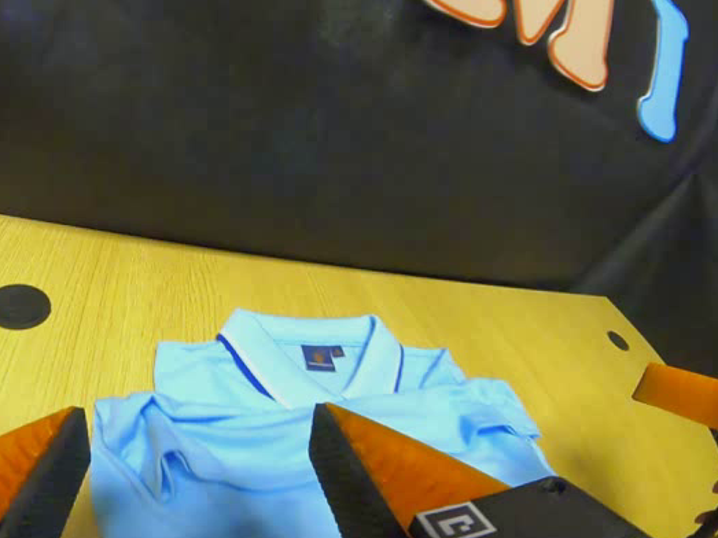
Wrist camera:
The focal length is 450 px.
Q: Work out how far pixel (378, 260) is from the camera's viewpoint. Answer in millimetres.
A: 499 millimetres.
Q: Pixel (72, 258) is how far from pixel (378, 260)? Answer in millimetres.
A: 321 millimetres.
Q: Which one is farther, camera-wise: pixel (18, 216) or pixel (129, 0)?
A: Pixel (18, 216).
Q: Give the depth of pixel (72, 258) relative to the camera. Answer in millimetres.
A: 308 millimetres.
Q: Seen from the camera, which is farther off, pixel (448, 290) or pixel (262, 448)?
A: Pixel (448, 290).
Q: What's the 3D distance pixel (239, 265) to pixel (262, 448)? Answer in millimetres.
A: 217 millimetres.
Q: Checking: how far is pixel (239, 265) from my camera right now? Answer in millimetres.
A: 406 millimetres.
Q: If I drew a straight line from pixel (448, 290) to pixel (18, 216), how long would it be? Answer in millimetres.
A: 487 millimetres.
